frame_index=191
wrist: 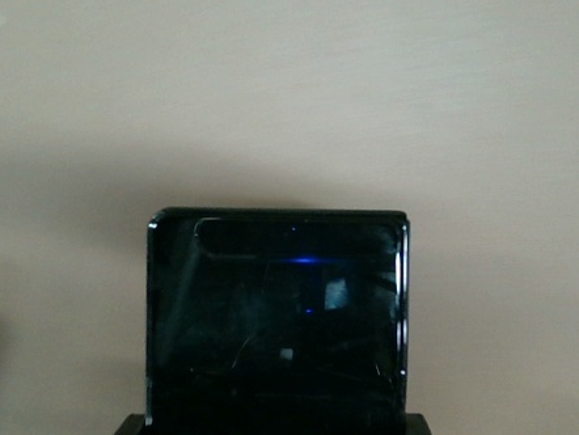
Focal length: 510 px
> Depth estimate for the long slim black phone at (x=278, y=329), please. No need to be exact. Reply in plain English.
13 centimetres.
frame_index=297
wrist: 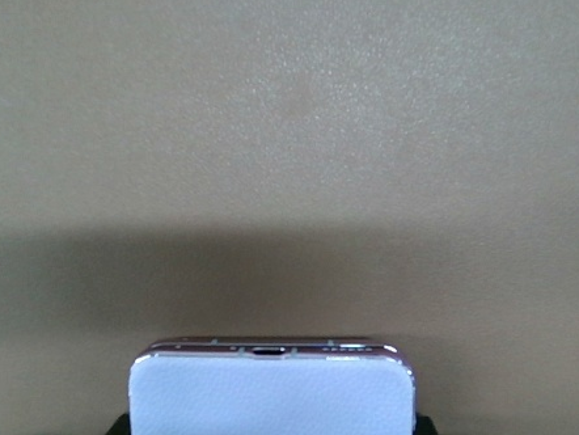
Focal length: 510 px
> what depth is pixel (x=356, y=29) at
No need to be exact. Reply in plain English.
Pixel (x=356, y=29) sits about 14 centimetres away.
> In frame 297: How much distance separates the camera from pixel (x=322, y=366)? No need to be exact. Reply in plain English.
12 centimetres, roughly.
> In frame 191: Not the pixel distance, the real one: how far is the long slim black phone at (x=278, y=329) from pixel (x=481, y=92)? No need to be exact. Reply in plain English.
Roughly 13 centimetres in a straight line.
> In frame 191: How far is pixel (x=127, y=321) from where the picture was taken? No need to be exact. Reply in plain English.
Approximately 22 centimetres.
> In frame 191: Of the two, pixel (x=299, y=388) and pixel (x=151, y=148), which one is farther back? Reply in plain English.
Pixel (x=151, y=148) is further away.
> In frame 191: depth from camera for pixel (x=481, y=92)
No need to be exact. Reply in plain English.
It's about 20 centimetres away.
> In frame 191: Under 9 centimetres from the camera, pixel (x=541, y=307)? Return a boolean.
false
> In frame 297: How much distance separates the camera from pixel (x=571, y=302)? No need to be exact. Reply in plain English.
Close to 14 centimetres.
